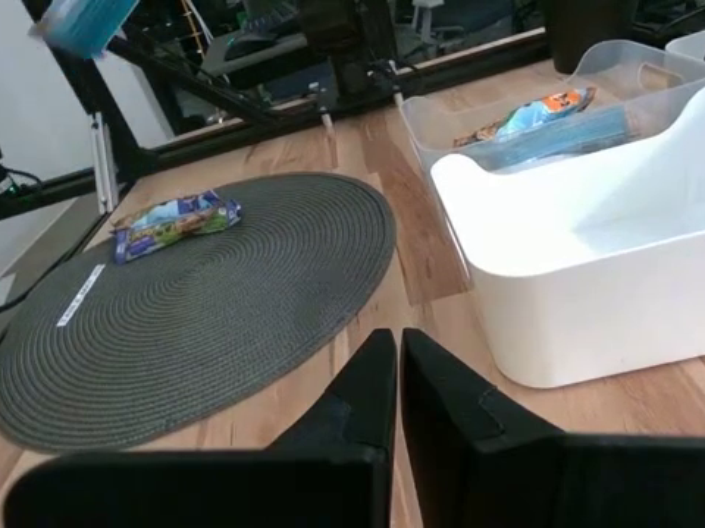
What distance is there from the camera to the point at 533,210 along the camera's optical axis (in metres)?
0.33

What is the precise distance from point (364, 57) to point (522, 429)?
68.2cm

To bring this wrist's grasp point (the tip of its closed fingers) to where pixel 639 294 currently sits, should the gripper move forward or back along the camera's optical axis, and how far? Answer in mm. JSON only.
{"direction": "forward", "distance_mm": 89}

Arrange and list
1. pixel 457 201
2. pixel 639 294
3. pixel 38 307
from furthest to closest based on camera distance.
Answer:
pixel 38 307 → pixel 457 201 → pixel 639 294

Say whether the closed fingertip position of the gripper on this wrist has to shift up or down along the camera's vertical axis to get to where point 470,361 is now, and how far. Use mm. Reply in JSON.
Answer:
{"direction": "down", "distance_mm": 35}

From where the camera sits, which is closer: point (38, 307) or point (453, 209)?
point (453, 209)

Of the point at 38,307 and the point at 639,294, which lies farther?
the point at 38,307

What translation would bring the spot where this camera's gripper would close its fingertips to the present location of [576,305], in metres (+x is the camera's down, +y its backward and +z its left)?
(-0.001, -0.091, -0.084)

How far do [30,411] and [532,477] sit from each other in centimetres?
38.9

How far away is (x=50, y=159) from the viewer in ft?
8.78

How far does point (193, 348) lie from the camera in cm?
34.3

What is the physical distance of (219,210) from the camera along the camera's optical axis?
0.48 metres

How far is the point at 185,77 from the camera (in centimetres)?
69.2

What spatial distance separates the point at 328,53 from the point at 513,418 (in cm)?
67.3

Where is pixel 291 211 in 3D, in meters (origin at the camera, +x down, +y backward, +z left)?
(-0.053, -0.488, 0.062)

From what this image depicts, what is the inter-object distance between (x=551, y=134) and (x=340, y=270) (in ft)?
0.65

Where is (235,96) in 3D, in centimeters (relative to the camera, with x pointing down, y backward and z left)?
(-25.3, -71.7, 17.6)

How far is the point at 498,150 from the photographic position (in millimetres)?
368

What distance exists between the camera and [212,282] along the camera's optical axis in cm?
41.4

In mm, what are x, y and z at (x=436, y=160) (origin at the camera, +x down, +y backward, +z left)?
(-67, -309, -54)

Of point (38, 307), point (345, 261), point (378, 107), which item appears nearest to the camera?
point (345, 261)

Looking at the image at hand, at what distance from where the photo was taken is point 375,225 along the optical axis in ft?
1.37

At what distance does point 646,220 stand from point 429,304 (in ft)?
0.52

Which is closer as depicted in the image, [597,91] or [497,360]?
[497,360]

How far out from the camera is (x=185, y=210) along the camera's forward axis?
0.48 metres

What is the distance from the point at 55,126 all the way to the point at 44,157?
0.687 feet

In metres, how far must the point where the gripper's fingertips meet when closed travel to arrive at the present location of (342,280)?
0.26
